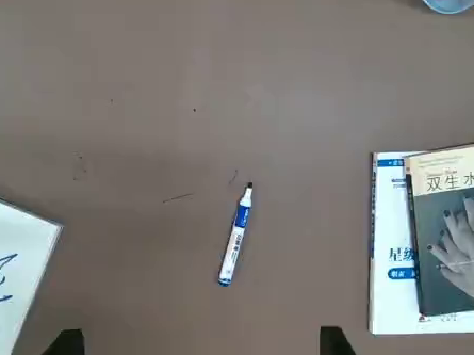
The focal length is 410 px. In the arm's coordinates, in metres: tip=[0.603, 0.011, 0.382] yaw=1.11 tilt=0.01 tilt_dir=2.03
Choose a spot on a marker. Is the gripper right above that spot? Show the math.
Marker: pixel (232, 251)
Where the gripper would land: (221, 196)
Gap right in the image ≈ 0.013 m
Gap up in the image ≈ -0.067 m
Image right, in the arm's axes = (cos(yaw), sin(yaw)) = (cos(1.11), sin(1.11)) = (0.445, 0.896)
Image up, in the arm's axes = (-sin(yaw), cos(yaw)) = (-0.896, 0.445)
Move = gap right × image right + gap up × image up = 0.013 × (0.445, 0.896) + (-0.067) × (-0.896, 0.445) = (0.066, -0.018) m
Goal = tip + move = (0.603, 0.011) + (0.066, -0.018) = (0.669, -0.007) m
Distance to move = √(0.066² + (-0.018)²) = 0.068 m
Lined up (within 0.02 m)? 0.068 ≥ 0.02, so no
